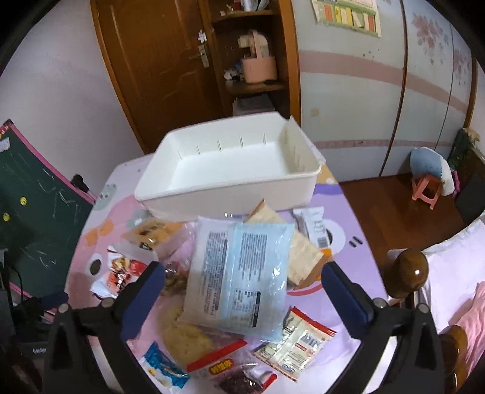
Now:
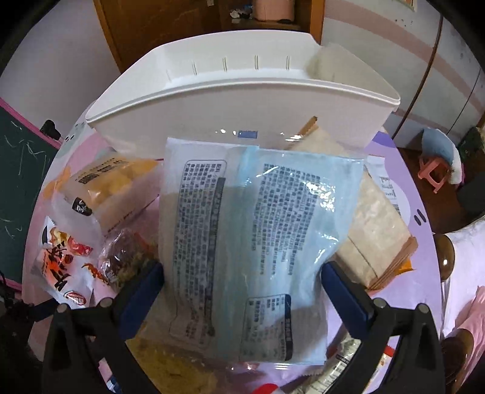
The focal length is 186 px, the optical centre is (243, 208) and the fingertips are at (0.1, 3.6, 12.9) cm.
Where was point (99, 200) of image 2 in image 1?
[155, 244]
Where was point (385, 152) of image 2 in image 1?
[328, 200]
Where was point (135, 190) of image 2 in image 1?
[172, 240]
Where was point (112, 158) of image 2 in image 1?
[154, 221]
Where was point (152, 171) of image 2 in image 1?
[180, 230]
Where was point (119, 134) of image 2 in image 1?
[158, 208]
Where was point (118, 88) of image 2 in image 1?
[151, 175]
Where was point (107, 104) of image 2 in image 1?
[148, 189]
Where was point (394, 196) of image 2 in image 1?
[324, 231]
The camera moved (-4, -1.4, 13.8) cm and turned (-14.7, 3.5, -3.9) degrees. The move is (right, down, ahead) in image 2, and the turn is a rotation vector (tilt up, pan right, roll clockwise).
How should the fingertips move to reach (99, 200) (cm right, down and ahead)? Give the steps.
Same point in image 1: (155, 244)
Lens distortion: too large to triangulate
Estimated depth ~ 10.6 cm
Right of the camera ~ -10.5 cm
Down from the camera ~ -0.6 cm
Offset = (right, down, depth) - fingertips = (-10.5, -0.6, 10.6) - (0.1, 3.6, 12.9) = (-10.6, -4.2, -2.3) cm
Is that point where the fingertips would close? no
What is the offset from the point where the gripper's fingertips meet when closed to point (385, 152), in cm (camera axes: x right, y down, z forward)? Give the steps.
Same point in image 1: (328, 200)
Lens distortion: too large to triangulate
Estimated depth ~ 18.4 cm
Right of the camera ~ 18.8 cm
Down from the camera ~ -7.4 cm
Offset = (right, down, depth) - fingertips = (18.8, -7.4, 18.4) - (0.1, 3.6, 12.9) = (18.7, -11.0, 5.5) cm
Is that point where the fingertips would close? no
